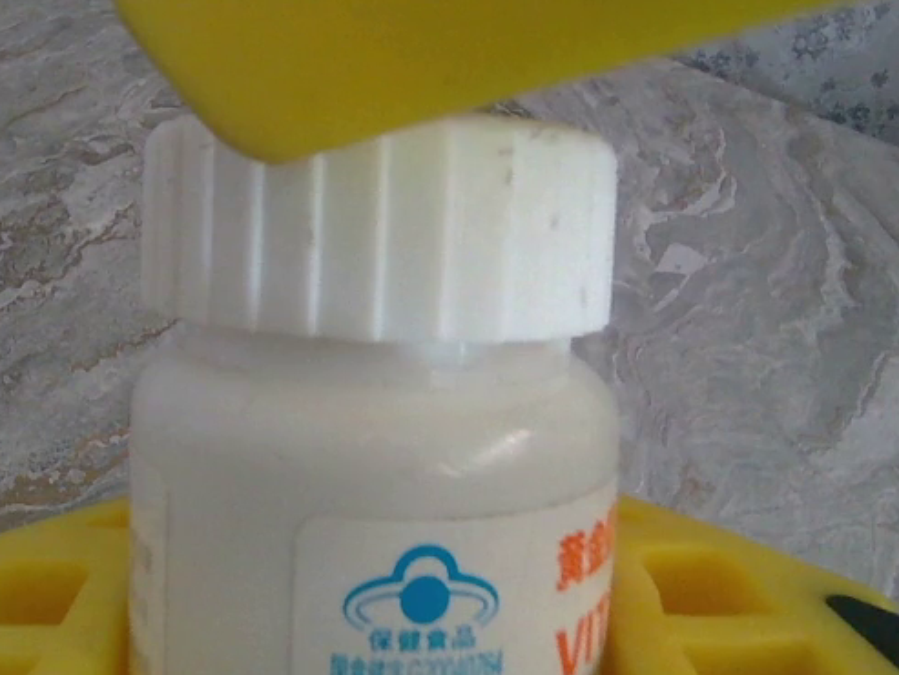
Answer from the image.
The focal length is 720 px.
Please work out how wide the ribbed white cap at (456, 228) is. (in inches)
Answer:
The ribbed white cap at (456, 228): about 0.5in.
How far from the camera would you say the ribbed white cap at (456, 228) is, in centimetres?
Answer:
Somewhere near 4.8cm.
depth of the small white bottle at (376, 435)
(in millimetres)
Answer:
Roughly 48mm.
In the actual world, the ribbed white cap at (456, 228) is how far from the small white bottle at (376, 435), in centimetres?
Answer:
My estimate is 1.5cm.
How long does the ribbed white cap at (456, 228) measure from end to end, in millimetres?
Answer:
Somewhere around 38mm.
